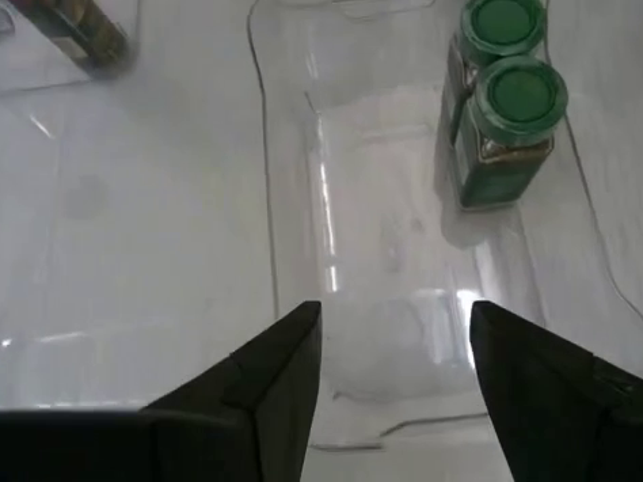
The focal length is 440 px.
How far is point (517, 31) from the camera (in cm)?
22.5
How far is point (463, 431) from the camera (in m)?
0.277
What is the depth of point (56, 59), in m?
0.391
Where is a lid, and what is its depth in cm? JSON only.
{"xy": [503, 22], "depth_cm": 22.8}
